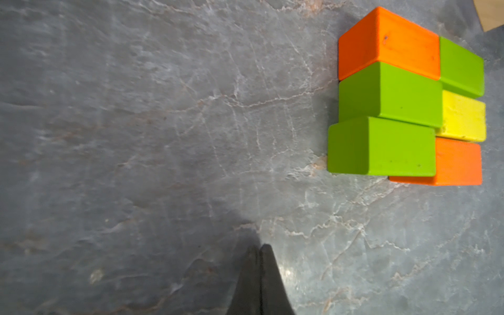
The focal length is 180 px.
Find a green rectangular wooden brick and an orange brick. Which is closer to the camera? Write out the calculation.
Green rectangular wooden brick: at (462, 71), depth ≈ 12.7 cm
Orange brick: at (386, 38), depth ≈ 10.0 cm
Compare the depths: 10.0 < 12.7
Closer: orange brick
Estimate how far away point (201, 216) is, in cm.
9.0
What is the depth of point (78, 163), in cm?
7.4
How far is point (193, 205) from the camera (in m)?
0.089
